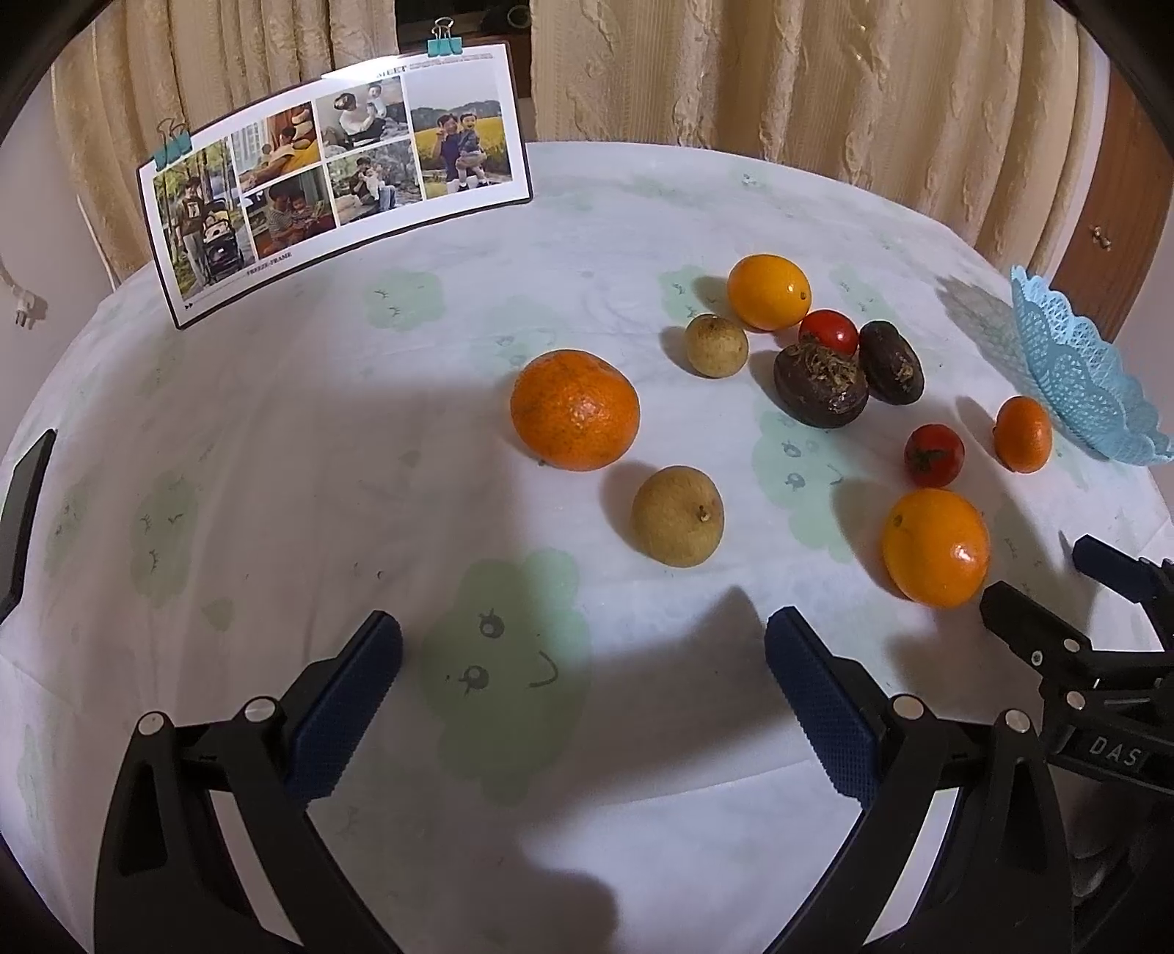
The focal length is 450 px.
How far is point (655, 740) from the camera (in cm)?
10.1
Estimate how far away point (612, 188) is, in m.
0.32
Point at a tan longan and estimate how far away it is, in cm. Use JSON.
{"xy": [677, 516], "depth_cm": 11.5}
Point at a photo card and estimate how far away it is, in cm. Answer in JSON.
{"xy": [334, 173], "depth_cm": 22.5}
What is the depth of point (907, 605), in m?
0.12
